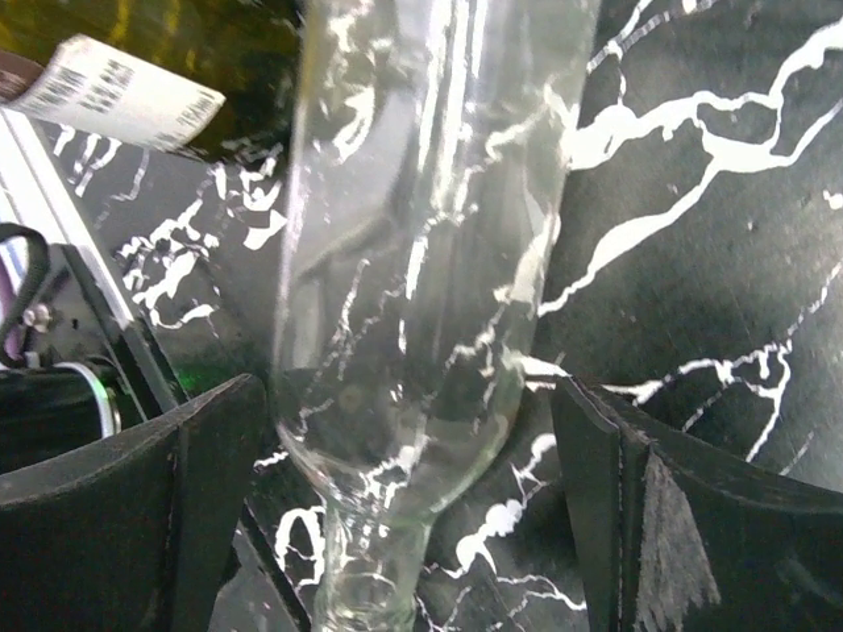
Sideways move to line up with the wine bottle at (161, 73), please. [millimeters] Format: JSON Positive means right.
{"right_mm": -70}
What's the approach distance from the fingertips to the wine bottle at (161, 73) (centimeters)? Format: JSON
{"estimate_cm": 7.6}
